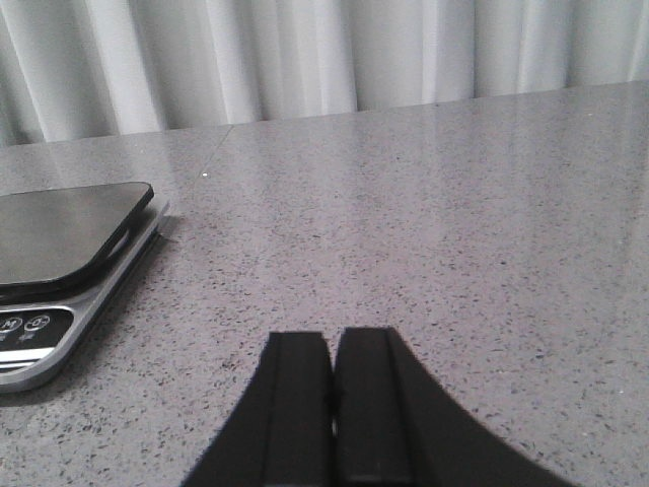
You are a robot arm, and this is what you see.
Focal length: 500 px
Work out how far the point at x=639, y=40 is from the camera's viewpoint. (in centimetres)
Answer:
64.8
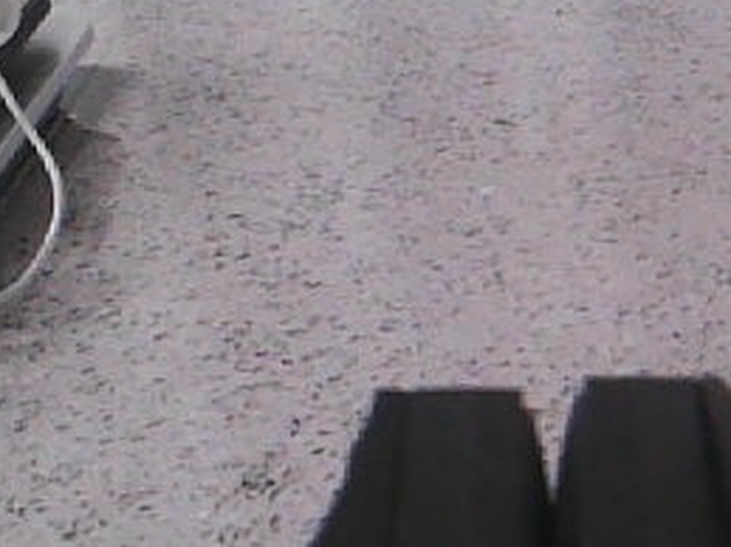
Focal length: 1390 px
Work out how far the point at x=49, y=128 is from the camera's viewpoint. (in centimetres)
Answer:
37.8
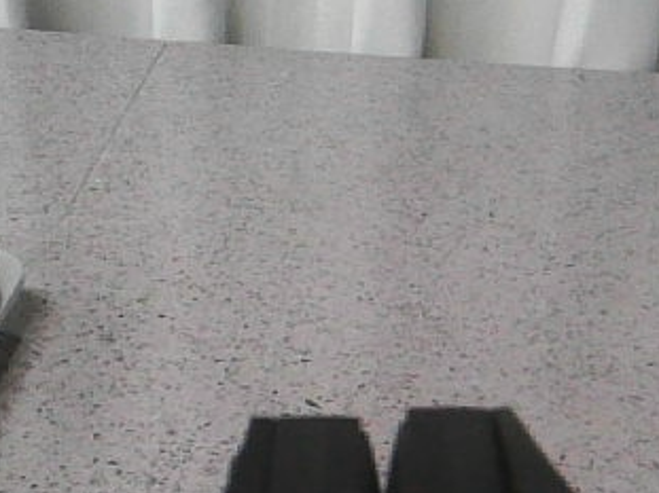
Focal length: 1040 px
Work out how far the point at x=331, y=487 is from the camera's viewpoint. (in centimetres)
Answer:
9.4
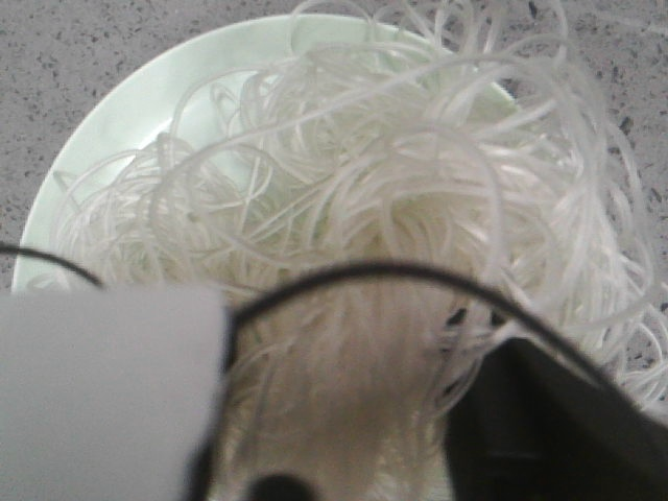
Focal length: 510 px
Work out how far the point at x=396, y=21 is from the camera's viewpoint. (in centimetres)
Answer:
18.6
